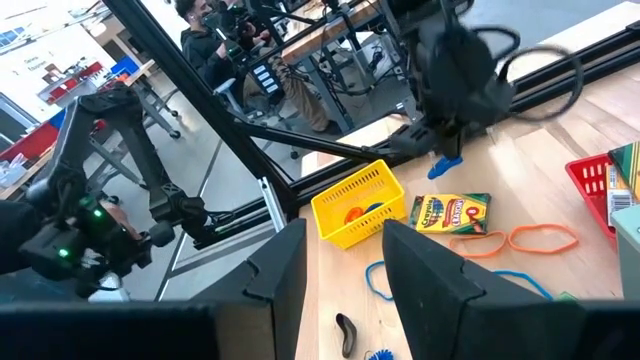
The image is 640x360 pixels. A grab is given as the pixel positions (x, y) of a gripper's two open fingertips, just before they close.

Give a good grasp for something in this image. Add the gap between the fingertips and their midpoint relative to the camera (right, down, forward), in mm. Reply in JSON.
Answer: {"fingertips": [[312, 231], [338, 214]], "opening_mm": 55, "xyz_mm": [12, 81, 594]}

